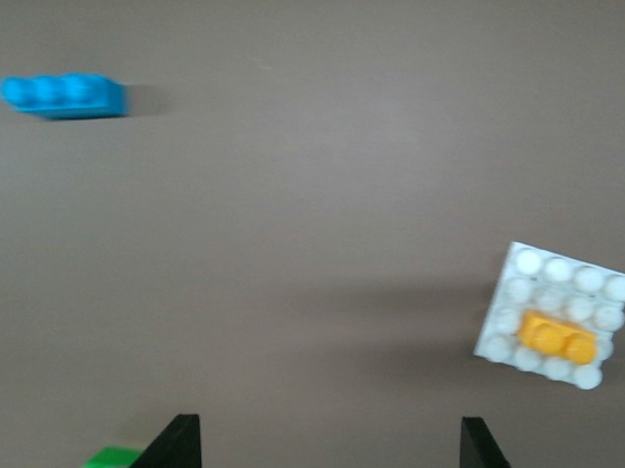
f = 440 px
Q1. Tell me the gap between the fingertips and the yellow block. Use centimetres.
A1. 31.8 cm

